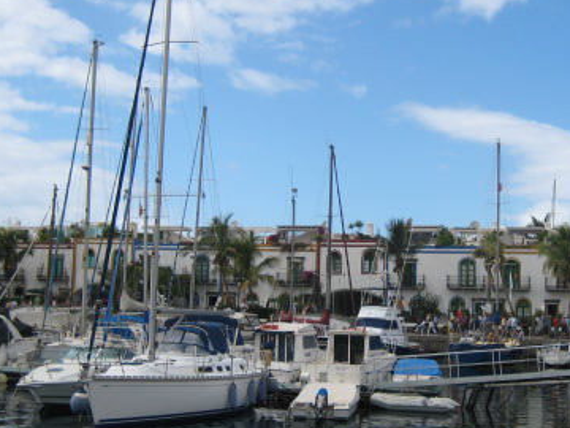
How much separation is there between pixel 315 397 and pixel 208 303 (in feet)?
155

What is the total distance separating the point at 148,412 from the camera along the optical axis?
23.3 m

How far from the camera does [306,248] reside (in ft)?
233

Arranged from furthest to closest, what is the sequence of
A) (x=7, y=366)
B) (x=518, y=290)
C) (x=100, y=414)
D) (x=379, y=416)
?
(x=518, y=290), (x=7, y=366), (x=379, y=416), (x=100, y=414)

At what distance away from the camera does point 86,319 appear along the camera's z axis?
1449 inches

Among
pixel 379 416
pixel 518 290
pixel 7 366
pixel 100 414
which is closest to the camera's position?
pixel 100 414

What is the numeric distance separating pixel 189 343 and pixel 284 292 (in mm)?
43369

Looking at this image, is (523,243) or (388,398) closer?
(388,398)

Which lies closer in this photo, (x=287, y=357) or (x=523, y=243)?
(x=287, y=357)

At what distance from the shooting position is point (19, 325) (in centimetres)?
3717

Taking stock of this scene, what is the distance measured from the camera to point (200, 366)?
82.5 feet

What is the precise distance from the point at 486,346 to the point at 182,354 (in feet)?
64.6

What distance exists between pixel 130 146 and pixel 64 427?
9992 millimetres

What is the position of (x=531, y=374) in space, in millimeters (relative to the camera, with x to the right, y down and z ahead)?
(7705, 5034, 27303)

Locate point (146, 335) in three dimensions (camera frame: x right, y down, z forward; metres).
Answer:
(-4.65, 4.09, 30.32)

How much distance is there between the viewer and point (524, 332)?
62377 mm

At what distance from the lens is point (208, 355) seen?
85.9 ft

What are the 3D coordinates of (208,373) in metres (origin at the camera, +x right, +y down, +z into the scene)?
(-2.17, 4.52, 25.33)

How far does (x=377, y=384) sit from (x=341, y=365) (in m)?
1.35

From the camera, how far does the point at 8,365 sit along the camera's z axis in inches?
1362

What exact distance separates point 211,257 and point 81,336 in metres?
36.8

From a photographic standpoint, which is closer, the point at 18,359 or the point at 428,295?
the point at 18,359

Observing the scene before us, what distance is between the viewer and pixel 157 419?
2353 cm
